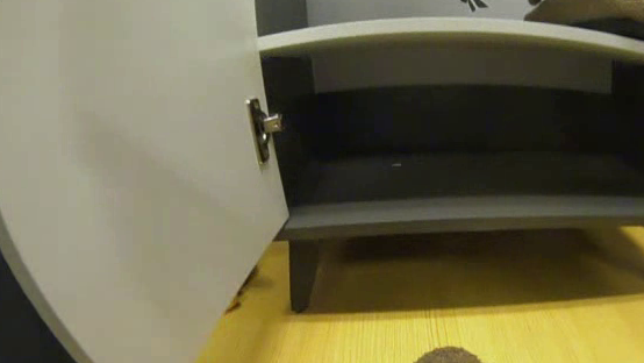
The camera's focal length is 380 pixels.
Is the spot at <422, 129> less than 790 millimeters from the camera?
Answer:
yes
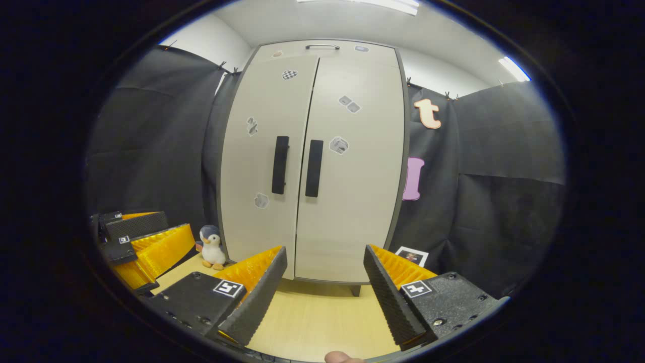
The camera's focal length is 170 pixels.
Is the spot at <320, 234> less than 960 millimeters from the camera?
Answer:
yes
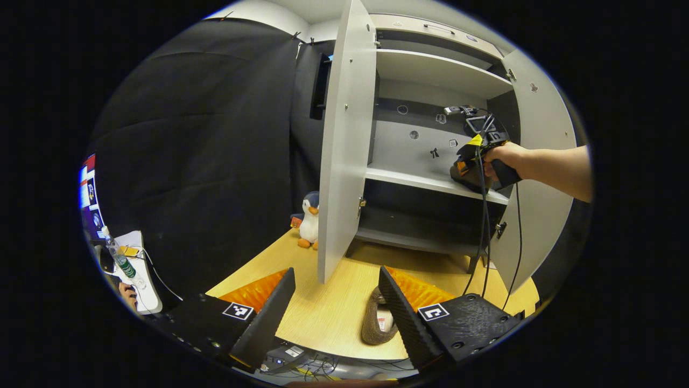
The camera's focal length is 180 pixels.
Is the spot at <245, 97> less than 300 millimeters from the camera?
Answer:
no
